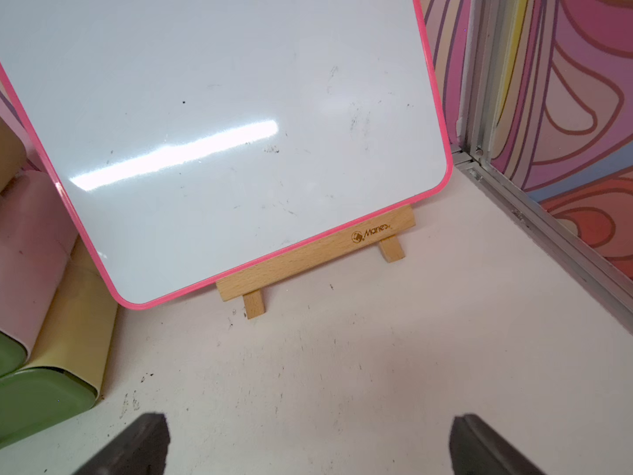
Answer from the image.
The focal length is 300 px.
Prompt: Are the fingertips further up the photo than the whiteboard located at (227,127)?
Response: no

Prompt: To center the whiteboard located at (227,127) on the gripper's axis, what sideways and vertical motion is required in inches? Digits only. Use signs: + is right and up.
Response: (-3.1, 2.8)

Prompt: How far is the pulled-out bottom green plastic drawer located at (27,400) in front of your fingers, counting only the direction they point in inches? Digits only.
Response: 4.4

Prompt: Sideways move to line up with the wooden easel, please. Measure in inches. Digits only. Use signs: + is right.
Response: 2.4

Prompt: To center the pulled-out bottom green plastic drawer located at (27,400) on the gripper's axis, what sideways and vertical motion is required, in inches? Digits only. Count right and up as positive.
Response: (-9.7, -4.9)

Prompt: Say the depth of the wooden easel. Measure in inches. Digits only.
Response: 11.3

